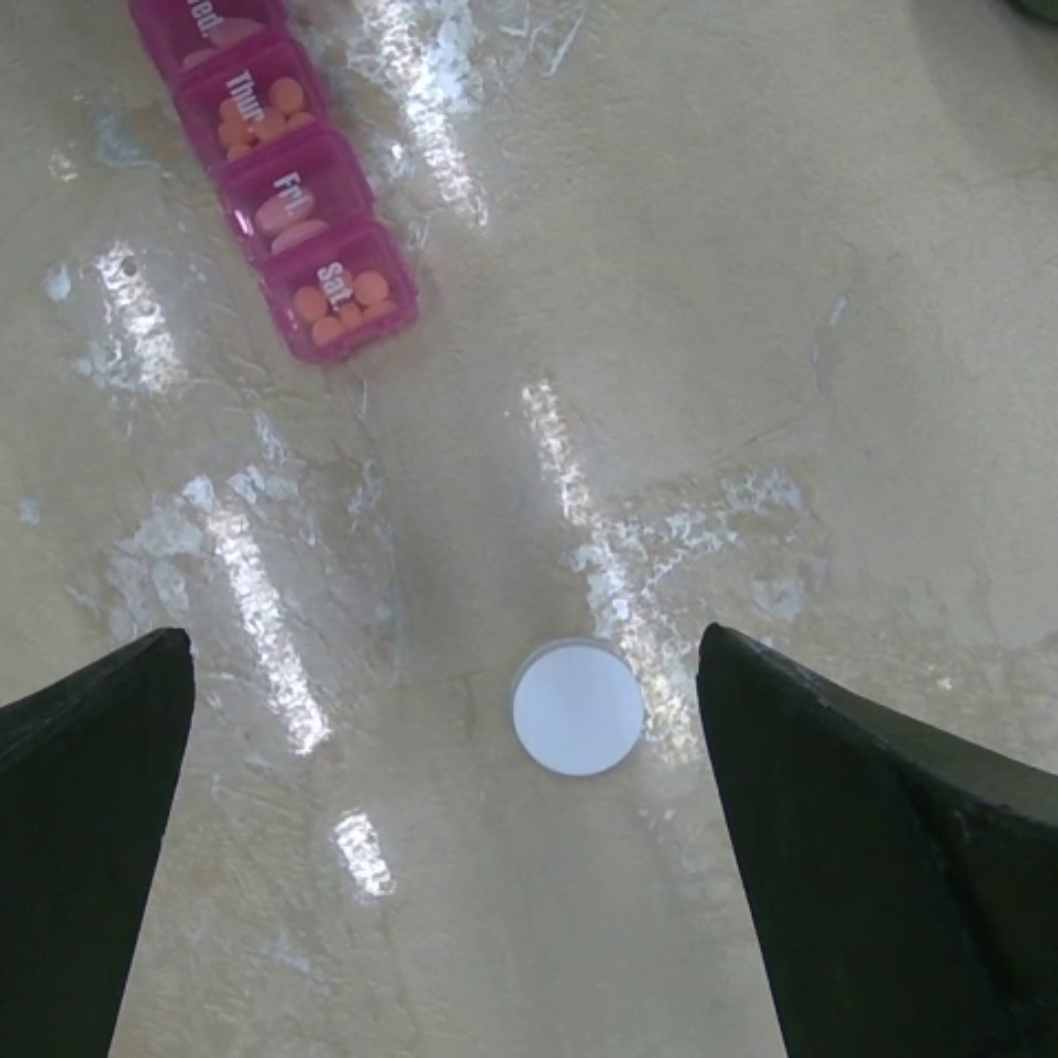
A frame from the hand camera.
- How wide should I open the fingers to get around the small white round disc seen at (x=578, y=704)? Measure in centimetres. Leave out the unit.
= 4
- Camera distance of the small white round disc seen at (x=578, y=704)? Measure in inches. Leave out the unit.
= 10
